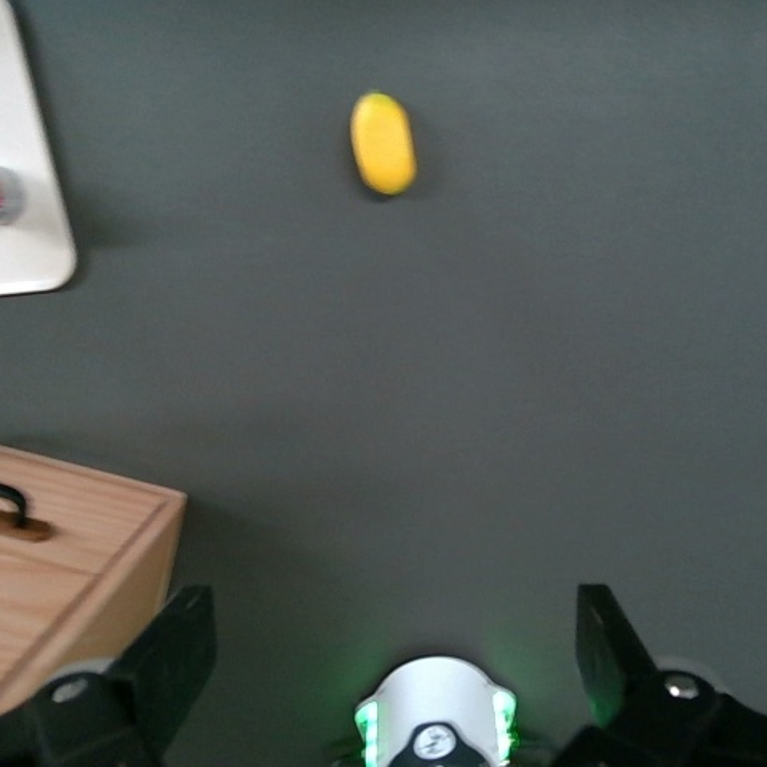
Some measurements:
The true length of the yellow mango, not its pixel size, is 8.4 centimetres.
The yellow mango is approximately 4.9 centimetres in width.
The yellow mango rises 4.5 centimetres from the table.
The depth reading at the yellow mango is 52.4 centimetres.
